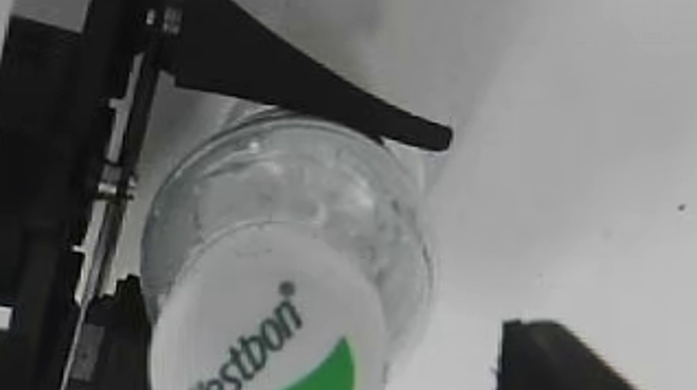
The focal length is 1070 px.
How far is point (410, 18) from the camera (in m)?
0.333
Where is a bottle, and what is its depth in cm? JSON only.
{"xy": [283, 248], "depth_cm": 15.8}
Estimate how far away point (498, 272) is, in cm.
33.6
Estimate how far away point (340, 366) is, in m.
0.153
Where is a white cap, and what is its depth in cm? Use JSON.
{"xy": [268, 347], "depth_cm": 15.3}
